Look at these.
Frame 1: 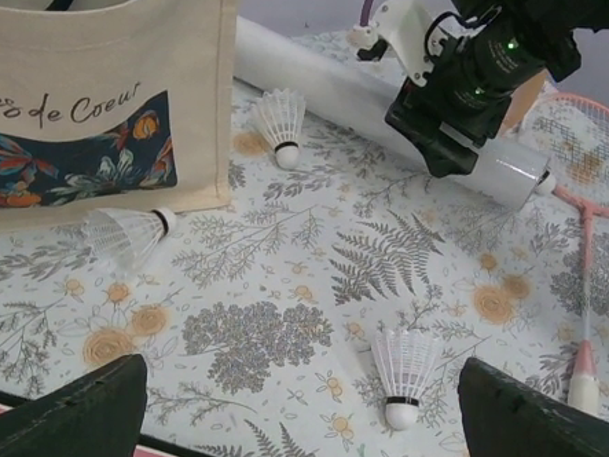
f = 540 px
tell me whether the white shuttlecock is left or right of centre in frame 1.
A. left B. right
B
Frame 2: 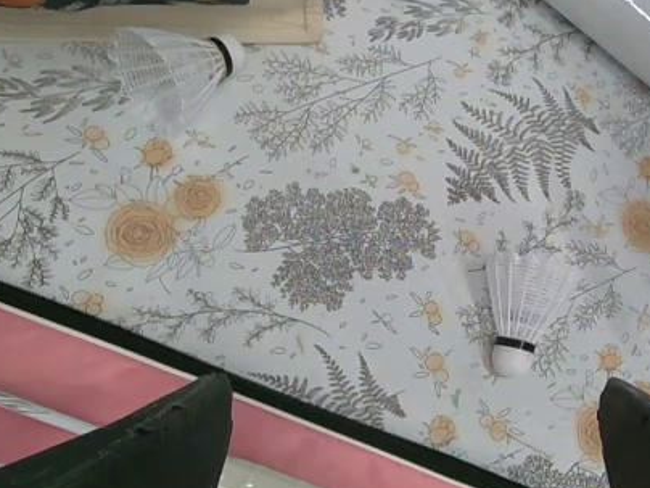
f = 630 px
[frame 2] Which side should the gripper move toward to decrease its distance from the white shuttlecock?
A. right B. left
A
